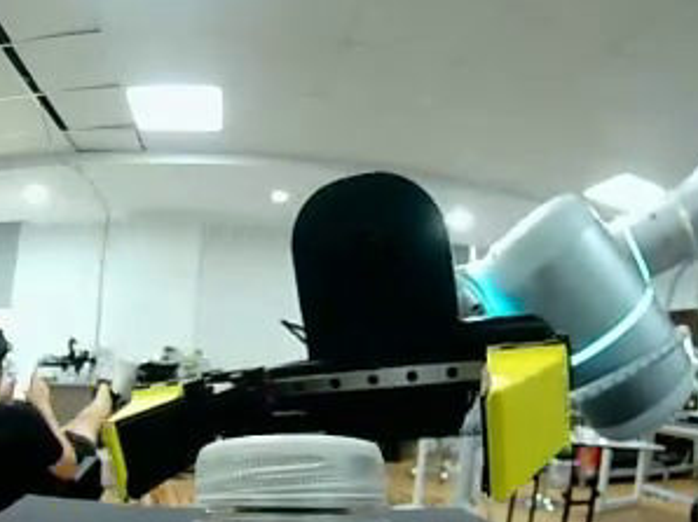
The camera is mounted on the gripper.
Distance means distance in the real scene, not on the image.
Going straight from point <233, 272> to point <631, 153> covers 3.27 m.
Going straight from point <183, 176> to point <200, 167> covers 0.21 m.
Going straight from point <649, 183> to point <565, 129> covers 1.10 m.
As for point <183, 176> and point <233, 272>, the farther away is point <233, 272>.
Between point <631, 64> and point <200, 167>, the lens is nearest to point <631, 64>.
